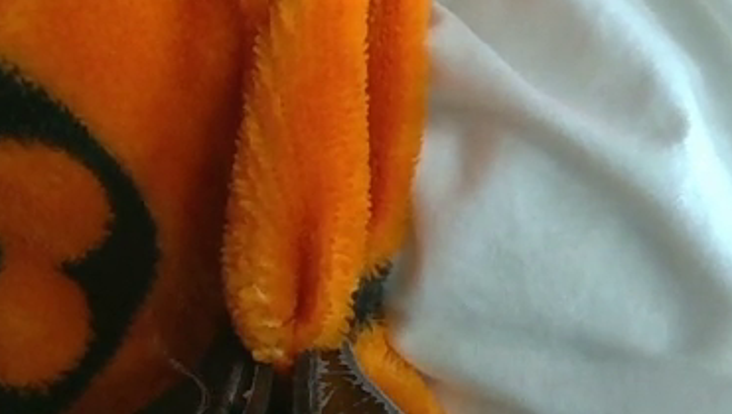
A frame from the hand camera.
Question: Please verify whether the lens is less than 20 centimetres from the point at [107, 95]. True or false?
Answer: True.

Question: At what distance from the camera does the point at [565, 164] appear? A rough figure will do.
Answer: Approx. 14 centimetres.

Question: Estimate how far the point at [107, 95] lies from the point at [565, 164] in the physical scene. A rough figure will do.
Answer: Approx. 7 centimetres.

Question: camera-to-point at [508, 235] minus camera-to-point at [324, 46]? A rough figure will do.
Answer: Approx. 3 centimetres.

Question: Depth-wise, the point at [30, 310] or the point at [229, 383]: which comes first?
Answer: The point at [229, 383].

